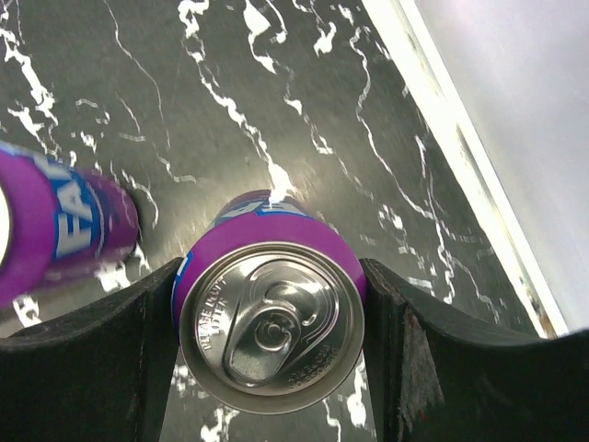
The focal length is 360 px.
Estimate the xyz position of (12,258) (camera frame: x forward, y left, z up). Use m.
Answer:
(0.120, 0.095, -0.011)

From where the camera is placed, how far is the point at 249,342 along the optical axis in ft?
0.35

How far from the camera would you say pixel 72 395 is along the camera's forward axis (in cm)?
6.6

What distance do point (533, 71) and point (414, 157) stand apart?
0.09m

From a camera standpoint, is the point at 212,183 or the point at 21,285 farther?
the point at 212,183

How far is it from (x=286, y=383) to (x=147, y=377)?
40 millimetres

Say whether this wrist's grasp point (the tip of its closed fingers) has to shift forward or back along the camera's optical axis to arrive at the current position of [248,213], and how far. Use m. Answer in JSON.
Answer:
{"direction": "back", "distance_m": 0.031}

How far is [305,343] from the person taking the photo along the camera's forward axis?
0.356 feet

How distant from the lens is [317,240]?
4.39 inches

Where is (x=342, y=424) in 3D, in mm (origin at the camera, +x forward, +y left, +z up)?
(244, -32, -135)

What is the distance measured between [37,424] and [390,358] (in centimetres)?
8.6

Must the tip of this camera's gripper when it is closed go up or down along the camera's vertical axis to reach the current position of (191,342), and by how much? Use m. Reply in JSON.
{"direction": "down", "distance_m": 0.019}

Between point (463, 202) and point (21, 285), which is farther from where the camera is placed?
point (463, 202)

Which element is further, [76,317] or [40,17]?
[40,17]

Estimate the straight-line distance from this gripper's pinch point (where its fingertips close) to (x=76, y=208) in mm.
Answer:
86

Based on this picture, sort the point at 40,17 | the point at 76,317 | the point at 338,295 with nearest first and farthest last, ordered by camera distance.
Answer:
the point at 76,317 → the point at 338,295 → the point at 40,17

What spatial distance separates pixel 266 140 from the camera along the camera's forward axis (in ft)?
0.79

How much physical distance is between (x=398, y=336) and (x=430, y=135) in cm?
18.9

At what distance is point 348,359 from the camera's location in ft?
0.37

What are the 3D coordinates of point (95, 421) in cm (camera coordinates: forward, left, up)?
(7.5, 4.2, -4.1)

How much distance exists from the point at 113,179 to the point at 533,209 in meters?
0.30

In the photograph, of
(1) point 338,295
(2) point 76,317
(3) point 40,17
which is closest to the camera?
(2) point 76,317

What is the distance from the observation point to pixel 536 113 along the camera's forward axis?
0.24 metres

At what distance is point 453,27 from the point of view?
0.27m

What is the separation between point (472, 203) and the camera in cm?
25.5

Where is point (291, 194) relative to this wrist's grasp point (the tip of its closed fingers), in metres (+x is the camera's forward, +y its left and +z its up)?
(0.092, -0.005, 0.036)

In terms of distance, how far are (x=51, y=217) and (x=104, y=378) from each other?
80 millimetres
